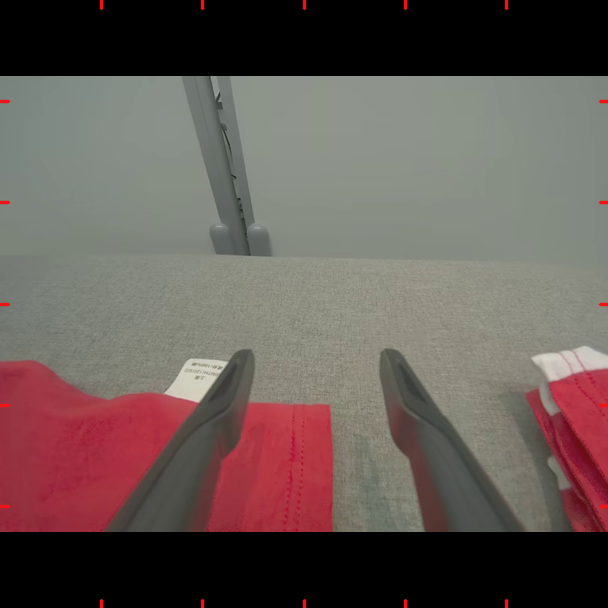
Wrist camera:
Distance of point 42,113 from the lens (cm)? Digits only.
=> 50.7
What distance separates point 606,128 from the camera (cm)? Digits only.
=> 41.6
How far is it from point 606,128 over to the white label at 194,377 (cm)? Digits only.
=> 60.2
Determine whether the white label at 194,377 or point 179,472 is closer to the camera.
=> point 179,472
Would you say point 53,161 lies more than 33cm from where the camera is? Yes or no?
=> Yes
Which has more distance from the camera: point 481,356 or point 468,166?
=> point 468,166
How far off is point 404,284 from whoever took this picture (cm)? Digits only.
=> 24.6
